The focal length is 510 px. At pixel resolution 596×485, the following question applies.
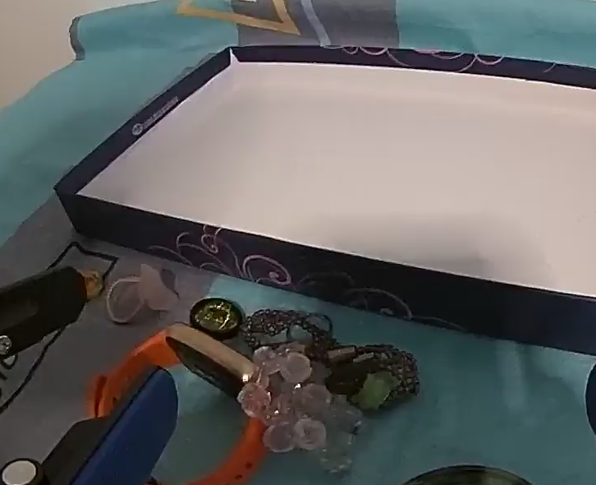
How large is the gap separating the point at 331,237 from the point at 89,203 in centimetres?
12.7

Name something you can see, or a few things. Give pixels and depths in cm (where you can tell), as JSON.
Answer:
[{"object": "green charm", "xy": [377, 383], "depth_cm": 15.8}, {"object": "pink bead bracelet", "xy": [139, 297]}, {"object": "shallow dark blue box", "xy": [369, 276], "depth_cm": 18.0}, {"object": "orange watch", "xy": [213, 482], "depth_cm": 14.4}]

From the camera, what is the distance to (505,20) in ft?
1.127

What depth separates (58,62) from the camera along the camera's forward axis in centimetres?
67.9

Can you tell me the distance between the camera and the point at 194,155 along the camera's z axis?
312 mm

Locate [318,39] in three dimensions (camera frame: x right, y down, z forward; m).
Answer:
(0.014, -0.187, 0.438)

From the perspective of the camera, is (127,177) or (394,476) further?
(127,177)

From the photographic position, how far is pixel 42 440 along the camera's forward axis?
179mm

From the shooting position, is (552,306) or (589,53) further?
(589,53)

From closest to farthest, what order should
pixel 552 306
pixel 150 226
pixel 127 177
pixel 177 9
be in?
1. pixel 552 306
2. pixel 150 226
3. pixel 127 177
4. pixel 177 9

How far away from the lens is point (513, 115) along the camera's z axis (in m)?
0.279

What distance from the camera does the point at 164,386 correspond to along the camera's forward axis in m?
0.104

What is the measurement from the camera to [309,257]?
189mm

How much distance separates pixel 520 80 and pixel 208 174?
0.657 feet

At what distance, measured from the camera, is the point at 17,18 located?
2.174 feet

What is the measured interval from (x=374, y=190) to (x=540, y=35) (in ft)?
0.709

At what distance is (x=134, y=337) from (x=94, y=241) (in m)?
0.081

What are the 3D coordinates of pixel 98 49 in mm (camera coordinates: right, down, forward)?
(-259, -236, 567)
